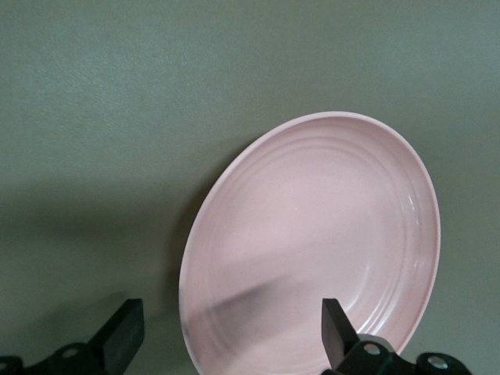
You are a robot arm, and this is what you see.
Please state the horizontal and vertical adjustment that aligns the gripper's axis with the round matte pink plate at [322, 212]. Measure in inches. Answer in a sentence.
The in-plane displacement from the gripper axis to the round matte pink plate at [322, 212] amounts to 2.3 in to the right and 1.7 in up.

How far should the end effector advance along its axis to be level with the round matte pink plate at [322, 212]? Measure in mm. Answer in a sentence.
Moving straight along its axis, the tool tip reaches the level of the round matte pink plate at [322, 212] after 52 mm.

